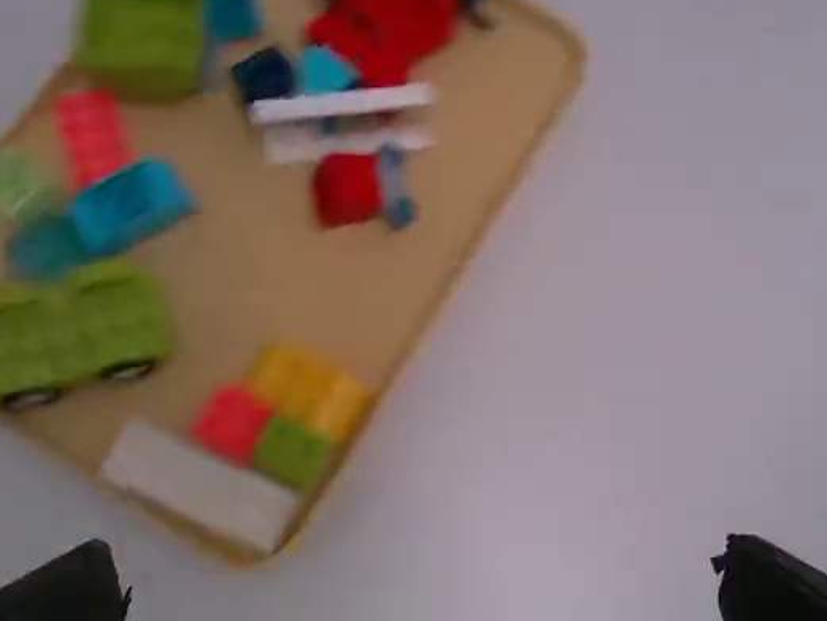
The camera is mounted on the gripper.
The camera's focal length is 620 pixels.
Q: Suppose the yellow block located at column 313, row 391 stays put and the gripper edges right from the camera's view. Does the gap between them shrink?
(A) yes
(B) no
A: (B) no
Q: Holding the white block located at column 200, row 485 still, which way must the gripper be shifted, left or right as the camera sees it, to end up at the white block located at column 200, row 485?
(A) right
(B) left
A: (B) left
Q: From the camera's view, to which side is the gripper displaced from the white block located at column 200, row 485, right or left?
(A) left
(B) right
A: (B) right
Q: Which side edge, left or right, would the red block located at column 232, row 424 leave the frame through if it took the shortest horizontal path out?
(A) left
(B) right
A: (A) left
